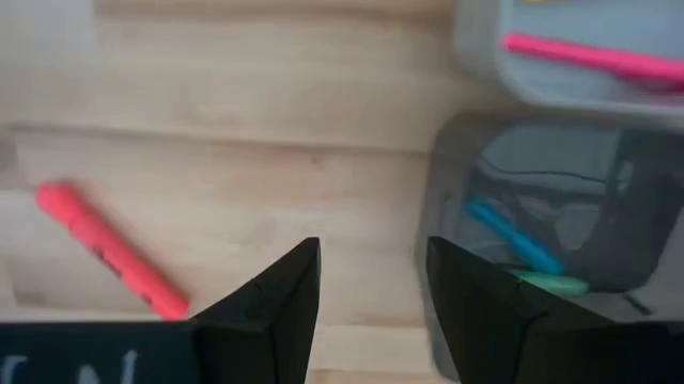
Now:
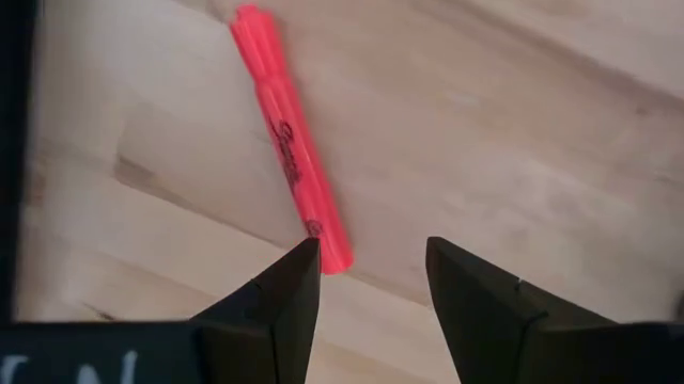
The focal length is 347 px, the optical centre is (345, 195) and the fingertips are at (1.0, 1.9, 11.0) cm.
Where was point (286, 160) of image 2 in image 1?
[109, 265]
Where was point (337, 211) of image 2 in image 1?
[165, 281]
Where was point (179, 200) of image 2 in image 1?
[67, 306]
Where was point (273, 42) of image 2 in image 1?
[70, 198]
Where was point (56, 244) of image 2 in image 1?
out of view
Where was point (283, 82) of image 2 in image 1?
[87, 219]
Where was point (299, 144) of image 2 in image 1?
[114, 253]
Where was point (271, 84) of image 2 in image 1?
[80, 223]
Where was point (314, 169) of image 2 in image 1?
[134, 263]
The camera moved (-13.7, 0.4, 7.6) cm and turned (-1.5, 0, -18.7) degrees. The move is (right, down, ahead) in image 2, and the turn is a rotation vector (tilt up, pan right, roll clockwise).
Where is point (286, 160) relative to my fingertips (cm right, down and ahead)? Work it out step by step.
Same point in image 1: (109, 265)
Lens distortion: small
With the camera's turn undone = (109, 265) rotated by (1.5, 0, 18.7) degrees = (101, 177)
Shift in x = 101 - 286 = -185 px
Pixels from centre = 101 - 345 = -244 px
Depth = (focal length * move right - pixels from centre * move ahead) / shift = (347 * (-13.7) - (-244) * 7.6) / (-185) = (-4753.9 - (-1854.4)) / (-185) = -2899.5 / (-185) = 15.7 cm
Right of the camera = (x - centre x) * depth / focal length = (286 - 345) * 15.7 / 347 = -2.7 cm
Down from the camera = (y - centre y) * depth / focal length = (160 - 195) * 15.7 / 347 = -1.6 cm
From the fingertips = (right, down, depth) - fingertips = (-2.7, -1.6, 15.7) - (1.0, 1.9, 11.0) = (-3.7, -3.5, 4.7) cm
If I closed now, would that point be between the fingertips? no
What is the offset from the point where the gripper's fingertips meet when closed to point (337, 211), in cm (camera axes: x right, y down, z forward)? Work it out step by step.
Same point in image 1: (165, 281)
Lens distortion: small
With the camera's turn undone = (165, 281) rotated by (1.5, 0, 18.7) degrees = (149, 210)
Shift in x = 149 - 337 = -188 px
Pixels from centre = 149 - 345 = -196 px
Depth = (focal length * move right - pixels from centre * move ahead) / shift = (347 * (-13.7) - (-196) * 7.6) / (-188) = (-4753.9 - (-1489.6)) / (-188) = -3264.3 / (-188) = 17.4 cm
Right of the camera = (x - centre x) * depth / focal length = (337 - 345) * 17.4 / 347 = -0.4 cm
Down from the camera = (y - centre y) * depth / focal length = (211 - 195) * 17.4 / 347 = 0.8 cm
From the fingertips = (right, down, depth) - fingertips = (-0.4, 0.8, 17.4) - (1.0, 1.9, 11.0) = (-1.4, -1.1, 6.4) cm
If I closed now, would that point be between the fingertips? no
